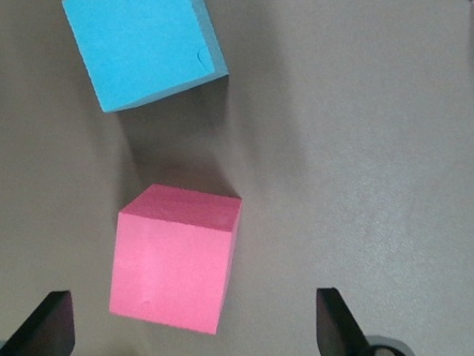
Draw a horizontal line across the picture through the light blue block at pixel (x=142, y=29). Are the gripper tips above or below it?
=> below
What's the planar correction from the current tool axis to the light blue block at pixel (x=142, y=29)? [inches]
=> left: 1.1 in, up: 4.3 in
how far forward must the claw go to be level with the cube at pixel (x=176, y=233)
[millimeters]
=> 48 mm
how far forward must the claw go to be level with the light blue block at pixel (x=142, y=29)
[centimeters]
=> 4.7 cm
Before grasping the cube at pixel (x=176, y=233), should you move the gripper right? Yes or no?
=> no
